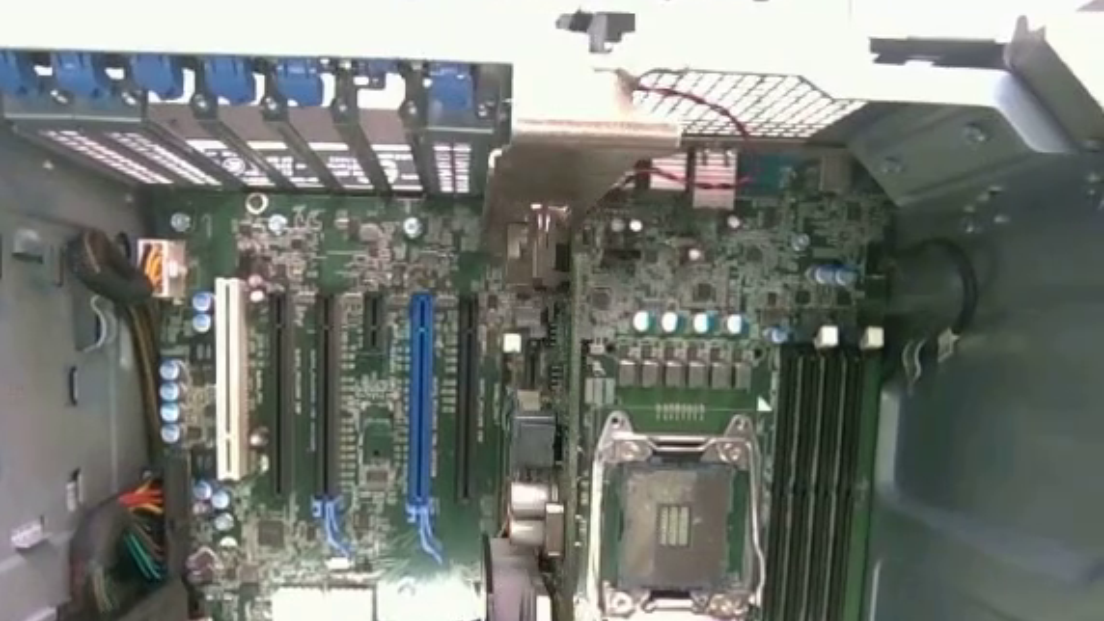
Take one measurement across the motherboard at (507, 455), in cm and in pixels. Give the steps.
True span ≈ 30.5 cm
Endpoints: (189, 460), (869, 450)
Apparent span = sqrt((869 - 189)^2 + (460 - 450)^2) = 680 px
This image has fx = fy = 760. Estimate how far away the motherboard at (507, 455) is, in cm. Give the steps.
Distance = focal length * true span / apparent span = 760 * 30.5 / 680 = 34.1 cm
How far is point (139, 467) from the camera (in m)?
0.331
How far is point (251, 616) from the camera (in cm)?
34.7
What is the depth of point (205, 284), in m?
0.331
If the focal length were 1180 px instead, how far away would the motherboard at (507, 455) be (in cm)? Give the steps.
Distance = focal length * true span / apparent span = 1180 * 30.5 / 680 = 52.9 cm
